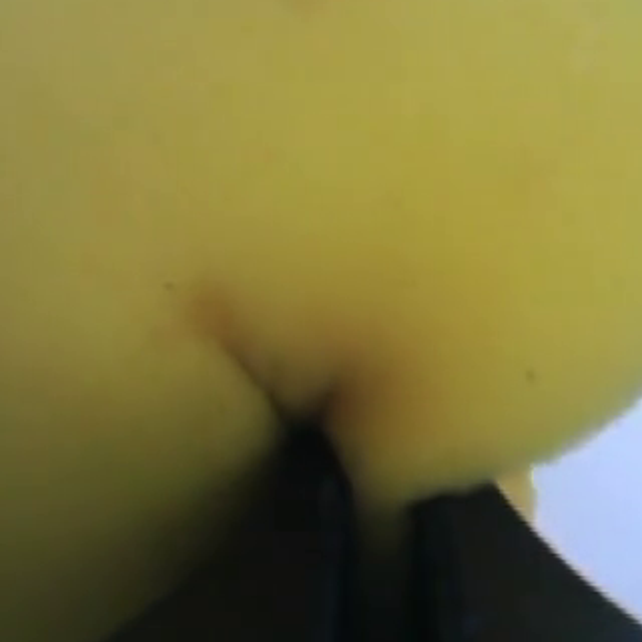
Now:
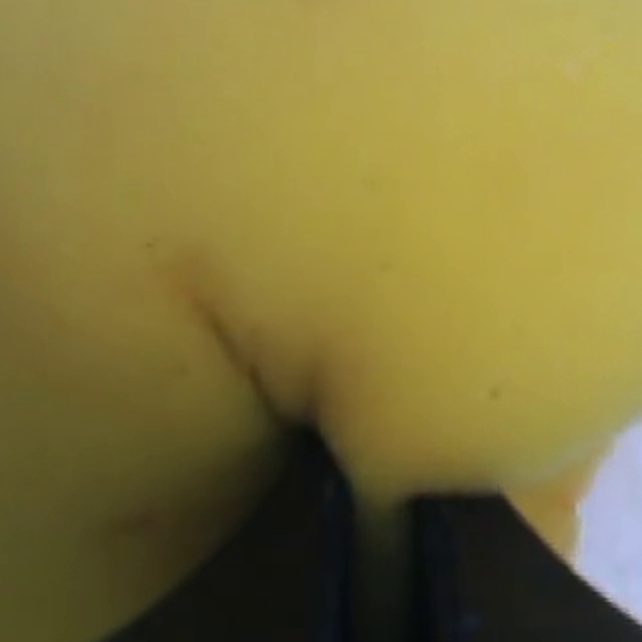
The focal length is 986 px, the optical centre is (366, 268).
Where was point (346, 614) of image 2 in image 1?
on the gripper
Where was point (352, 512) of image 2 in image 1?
on the gripper
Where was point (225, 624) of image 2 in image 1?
on the gripper
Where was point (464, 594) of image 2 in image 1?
on the gripper
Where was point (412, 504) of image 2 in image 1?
on the gripper
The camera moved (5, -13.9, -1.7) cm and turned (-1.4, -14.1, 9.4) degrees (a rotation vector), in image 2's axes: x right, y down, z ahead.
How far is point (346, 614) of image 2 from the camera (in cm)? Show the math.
Match in image 1: it moves with the camera, so can't triangulate
Estimated depth ~ 7.4 cm
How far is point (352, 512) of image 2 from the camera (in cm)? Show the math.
Match in image 1: it moves with the camera, so can't triangulate
Estimated depth ~ 9.6 cm
